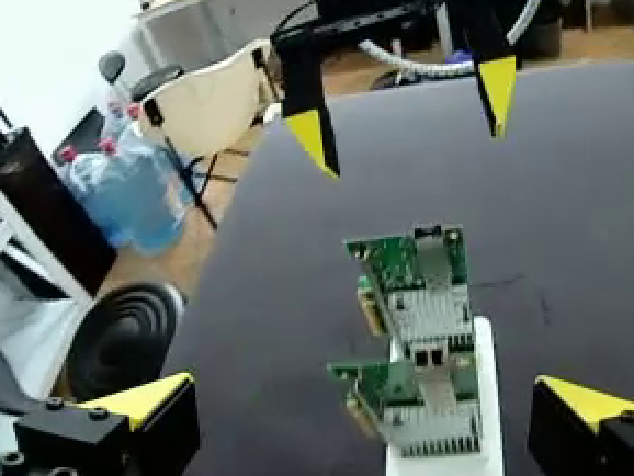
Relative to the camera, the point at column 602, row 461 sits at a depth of 7 centimetres.
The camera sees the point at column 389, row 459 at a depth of 29 centimetres.
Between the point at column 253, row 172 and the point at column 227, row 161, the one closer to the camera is the point at column 253, row 172.
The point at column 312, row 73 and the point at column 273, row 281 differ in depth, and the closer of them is the point at column 312, row 73.
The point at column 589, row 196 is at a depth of 40 centimetres.
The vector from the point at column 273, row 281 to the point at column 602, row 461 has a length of 40 centimetres.
